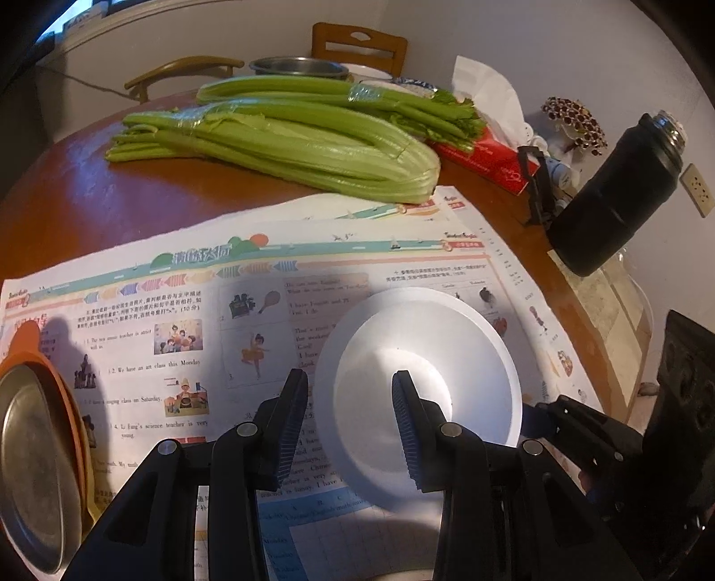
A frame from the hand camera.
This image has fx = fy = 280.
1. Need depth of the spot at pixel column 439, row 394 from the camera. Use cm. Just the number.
14
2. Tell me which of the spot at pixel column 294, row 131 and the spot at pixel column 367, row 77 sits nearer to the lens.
spot at pixel column 294, row 131
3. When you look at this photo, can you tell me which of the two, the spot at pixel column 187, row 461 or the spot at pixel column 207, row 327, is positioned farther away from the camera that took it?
spot at pixel column 207, row 327
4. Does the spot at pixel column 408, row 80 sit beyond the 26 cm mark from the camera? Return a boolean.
True
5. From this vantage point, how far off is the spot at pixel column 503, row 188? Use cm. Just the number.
35
